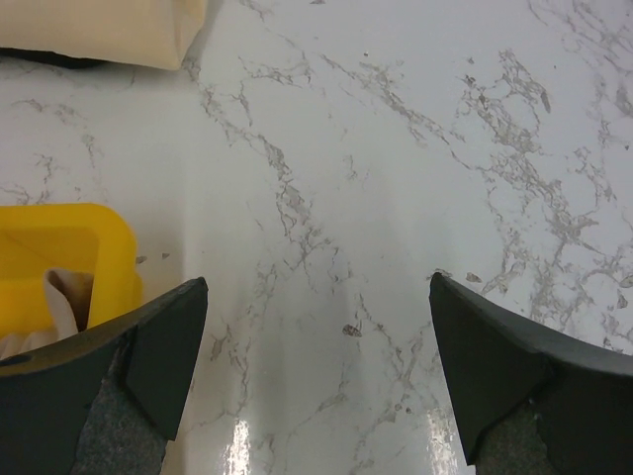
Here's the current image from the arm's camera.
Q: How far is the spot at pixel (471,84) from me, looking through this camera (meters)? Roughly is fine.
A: Looks like 0.28 meters.
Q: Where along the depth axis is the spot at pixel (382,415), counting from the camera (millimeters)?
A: It's roughly 199 millimeters from the lens.
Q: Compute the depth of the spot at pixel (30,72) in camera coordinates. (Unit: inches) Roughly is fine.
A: It's roughly 10 inches from the lens.
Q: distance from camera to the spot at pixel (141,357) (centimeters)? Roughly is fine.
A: About 10 centimeters.
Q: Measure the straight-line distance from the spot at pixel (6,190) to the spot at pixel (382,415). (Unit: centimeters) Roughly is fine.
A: Roughly 25 centimeters in a straight line.
